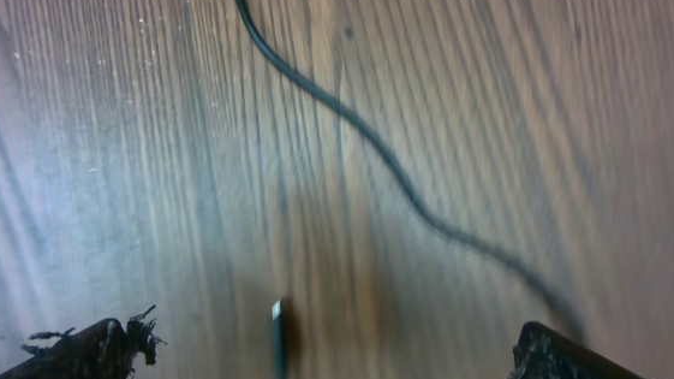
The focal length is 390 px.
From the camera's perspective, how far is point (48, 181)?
19.2 cm

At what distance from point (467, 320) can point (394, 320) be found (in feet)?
0.12

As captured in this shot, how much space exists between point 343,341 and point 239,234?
0.07 meters

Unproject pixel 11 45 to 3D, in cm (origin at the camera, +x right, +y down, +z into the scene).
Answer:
(-16.5, -7.3, 19.3)

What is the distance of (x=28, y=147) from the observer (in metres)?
0.19

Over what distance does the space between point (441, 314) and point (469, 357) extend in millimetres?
26

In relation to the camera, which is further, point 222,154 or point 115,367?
point 222,154

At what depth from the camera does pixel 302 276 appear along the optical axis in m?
0.20

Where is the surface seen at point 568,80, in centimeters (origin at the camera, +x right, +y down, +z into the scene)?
(11.9, -5.6, 20.2)

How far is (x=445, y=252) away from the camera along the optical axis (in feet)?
0.65

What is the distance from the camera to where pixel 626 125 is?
203 mm

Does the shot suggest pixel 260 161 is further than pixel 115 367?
Yes

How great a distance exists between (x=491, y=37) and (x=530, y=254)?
11.2cm

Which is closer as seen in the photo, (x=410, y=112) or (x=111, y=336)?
(x=111, y=336)

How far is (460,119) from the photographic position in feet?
0.66

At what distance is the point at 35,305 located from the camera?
19.0 cm

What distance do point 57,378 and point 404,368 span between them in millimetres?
164

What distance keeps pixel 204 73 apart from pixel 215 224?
0.249ft

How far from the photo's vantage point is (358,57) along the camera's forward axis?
199mm

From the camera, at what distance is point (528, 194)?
0.20 m

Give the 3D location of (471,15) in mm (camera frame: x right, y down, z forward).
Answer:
(69, -89, 201)
